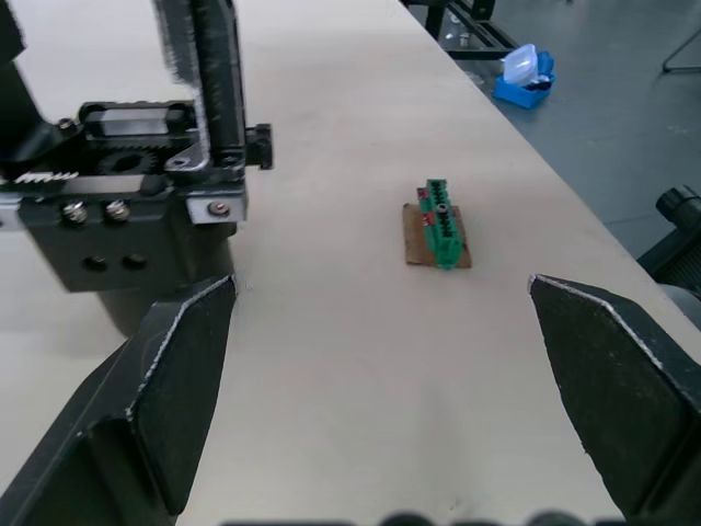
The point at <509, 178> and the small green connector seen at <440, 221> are 7.6 cm apart.
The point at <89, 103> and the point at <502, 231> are 17.3 cm apart.
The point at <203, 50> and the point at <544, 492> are 15.1 cm apart.
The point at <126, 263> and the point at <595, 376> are 11.3 cm apart.
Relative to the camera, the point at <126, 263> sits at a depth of 11.6 cm.
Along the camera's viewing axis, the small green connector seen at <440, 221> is 18.5 cm out.
